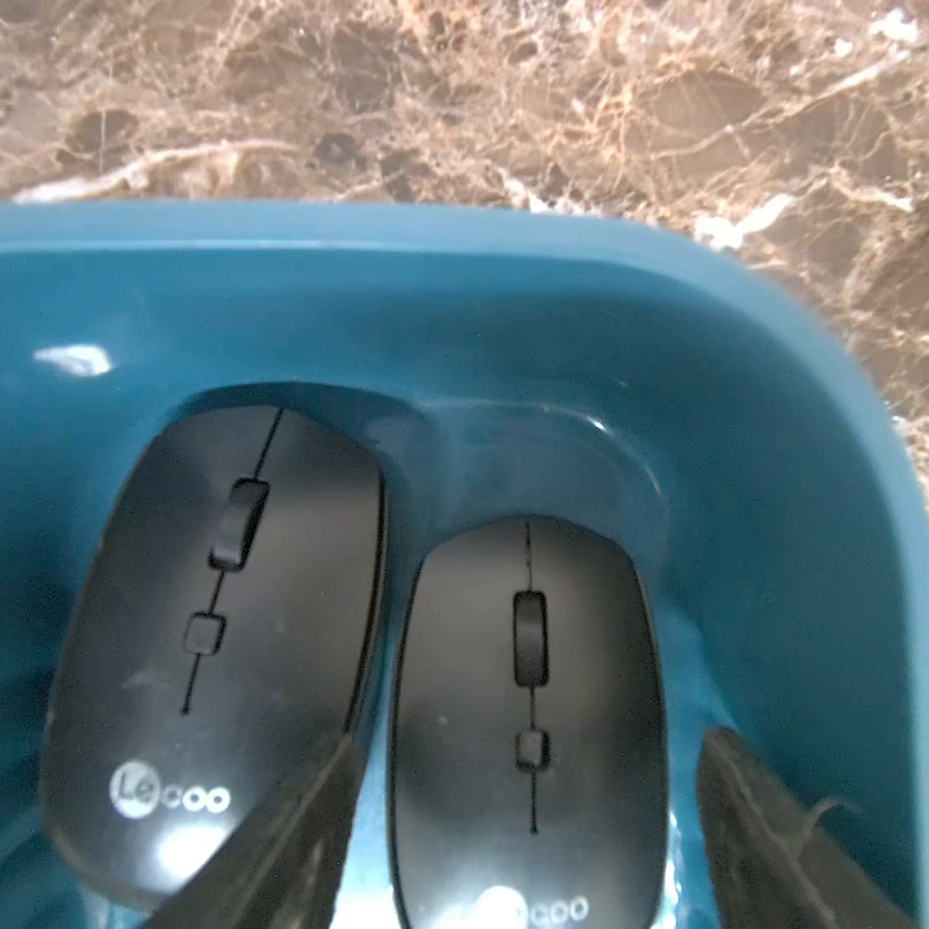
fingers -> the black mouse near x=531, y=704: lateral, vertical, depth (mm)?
1 millimetre right; 8 millimetres up; 5 millimetres forward
